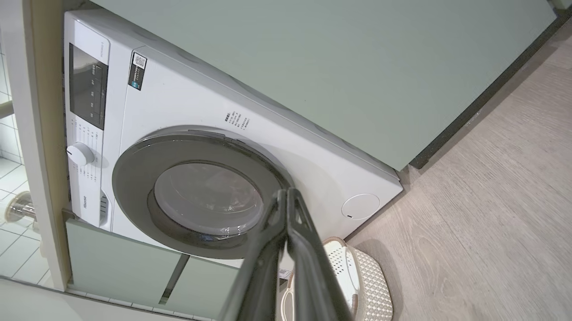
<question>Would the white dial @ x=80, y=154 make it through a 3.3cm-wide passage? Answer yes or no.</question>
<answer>no</answer>
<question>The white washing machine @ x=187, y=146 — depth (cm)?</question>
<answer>around 46.1cm</answer>
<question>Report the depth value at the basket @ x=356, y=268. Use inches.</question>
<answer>around 20.2in</answer>
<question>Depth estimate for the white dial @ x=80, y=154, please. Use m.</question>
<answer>around 0.509m</answer>
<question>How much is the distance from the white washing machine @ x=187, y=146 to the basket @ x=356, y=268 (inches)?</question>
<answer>around 18.6in</answer>
